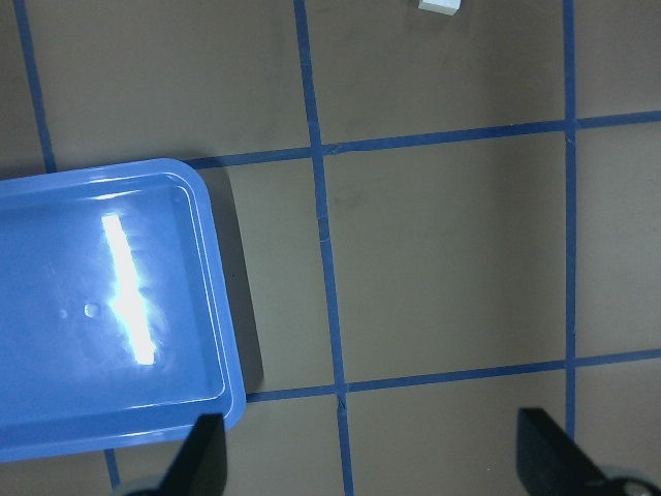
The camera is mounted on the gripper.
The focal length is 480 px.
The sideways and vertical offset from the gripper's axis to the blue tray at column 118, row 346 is 22.5 centimeters left and 7.4 centimeters down.
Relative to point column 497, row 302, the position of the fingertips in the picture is lower.
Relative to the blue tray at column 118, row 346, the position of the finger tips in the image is lower.
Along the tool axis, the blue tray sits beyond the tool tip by 30.7 centimeters.
